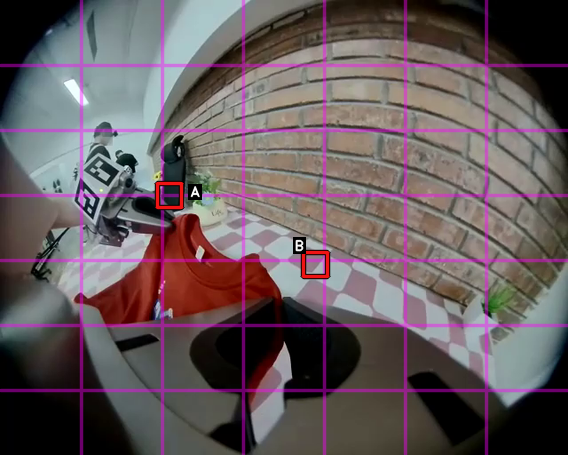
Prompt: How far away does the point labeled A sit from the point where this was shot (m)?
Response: 0.810 metres.

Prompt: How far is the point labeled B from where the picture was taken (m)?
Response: 0.306 metres.

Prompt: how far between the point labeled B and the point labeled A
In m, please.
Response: 1.090 metres.

